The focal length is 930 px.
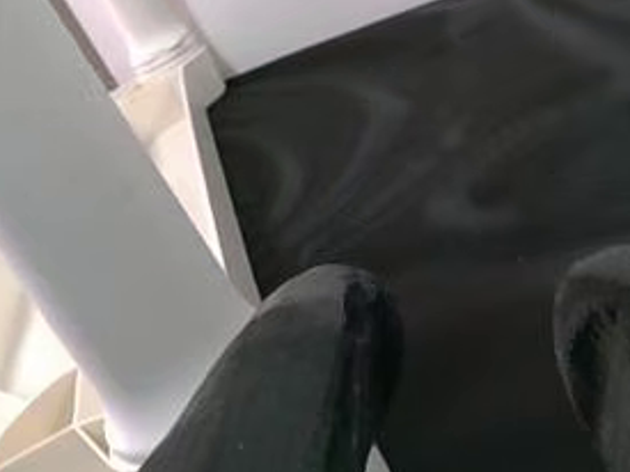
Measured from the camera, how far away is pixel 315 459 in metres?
0.065

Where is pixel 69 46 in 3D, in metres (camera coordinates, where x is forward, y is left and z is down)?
(0.194, 0.050, -0.039)

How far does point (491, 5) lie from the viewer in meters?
0.553

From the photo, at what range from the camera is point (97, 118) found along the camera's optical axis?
7.75 inches

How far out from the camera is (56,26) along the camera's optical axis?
0.192 meters

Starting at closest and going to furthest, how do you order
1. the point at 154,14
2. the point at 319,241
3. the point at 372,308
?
the point at 372,308 < the point at 319,241 < the point at 154,14

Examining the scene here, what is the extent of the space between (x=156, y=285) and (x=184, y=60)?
0.463 metres

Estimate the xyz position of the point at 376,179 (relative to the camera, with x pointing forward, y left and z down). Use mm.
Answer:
(397, -27, -24)

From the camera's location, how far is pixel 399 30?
1.925 feet

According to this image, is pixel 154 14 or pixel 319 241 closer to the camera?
pixel 319 241

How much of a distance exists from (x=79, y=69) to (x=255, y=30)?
509 millimetres

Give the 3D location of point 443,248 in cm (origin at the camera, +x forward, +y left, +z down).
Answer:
(31.5, -4.4, 0.4)

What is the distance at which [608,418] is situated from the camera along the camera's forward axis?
0.085 metres

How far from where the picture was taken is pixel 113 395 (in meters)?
0.212

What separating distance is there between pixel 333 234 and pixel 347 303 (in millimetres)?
283

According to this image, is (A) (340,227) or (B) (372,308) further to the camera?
(A) (340,227)

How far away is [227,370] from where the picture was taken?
0.075 m

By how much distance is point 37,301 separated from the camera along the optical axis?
200 millimetres

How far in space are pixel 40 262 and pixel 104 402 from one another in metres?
0.039

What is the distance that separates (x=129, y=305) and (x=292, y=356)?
0.442 feet

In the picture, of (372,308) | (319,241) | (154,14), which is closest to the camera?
(372,308)

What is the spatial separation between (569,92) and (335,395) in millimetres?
339
